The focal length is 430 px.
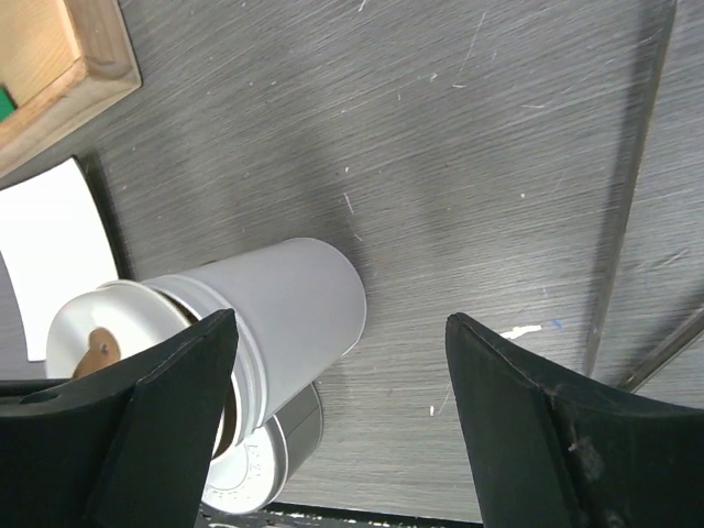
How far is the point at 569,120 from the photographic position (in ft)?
0.83

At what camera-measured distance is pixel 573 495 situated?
0.07 m

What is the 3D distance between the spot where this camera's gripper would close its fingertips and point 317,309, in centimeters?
12.6

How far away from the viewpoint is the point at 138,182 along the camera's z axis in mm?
423

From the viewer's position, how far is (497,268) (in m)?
0.29

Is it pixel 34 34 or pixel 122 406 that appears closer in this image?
pixel 122 406

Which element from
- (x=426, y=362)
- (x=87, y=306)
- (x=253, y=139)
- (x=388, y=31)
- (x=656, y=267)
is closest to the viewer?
(x=87, y=306)

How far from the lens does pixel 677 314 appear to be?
0.25 m

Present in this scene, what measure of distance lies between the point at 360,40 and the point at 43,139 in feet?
1.18

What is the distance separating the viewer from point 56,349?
0.21 metres

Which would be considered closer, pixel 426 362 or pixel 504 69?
pixel 504 69

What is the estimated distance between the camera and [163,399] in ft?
0.30

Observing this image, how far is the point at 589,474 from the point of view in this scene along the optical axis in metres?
0.06

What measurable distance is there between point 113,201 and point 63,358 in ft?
0.92

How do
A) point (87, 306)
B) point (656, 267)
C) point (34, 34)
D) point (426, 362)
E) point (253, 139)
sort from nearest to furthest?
1. point (87, 306)
2. point (656, 267)
3. point (426, 362)
4. point (253, 139)
5. point (34, 34)

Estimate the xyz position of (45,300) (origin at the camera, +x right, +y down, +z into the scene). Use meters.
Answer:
(-0.361, 0.038, 0.514)

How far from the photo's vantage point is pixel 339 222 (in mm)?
334

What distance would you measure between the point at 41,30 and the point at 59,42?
0.098 feet

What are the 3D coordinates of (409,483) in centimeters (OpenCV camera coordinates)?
(5.3, 17.8, 35.6)

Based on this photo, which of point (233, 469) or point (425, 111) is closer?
point (425, 111)

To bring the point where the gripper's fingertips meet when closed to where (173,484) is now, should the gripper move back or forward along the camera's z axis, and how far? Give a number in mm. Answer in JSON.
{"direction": "back", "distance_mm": 52}

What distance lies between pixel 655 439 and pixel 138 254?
469mm

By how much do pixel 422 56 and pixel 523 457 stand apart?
265 mm

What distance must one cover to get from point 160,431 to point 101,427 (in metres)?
0.02

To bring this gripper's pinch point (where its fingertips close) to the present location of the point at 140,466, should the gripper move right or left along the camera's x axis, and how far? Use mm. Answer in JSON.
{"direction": "left", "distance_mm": 37}

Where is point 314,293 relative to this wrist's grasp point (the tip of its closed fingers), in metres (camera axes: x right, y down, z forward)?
(-0.019, -0.002, 0.131)

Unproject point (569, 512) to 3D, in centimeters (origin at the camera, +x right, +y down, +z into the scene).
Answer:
(3.8, 4.1, 7.3)
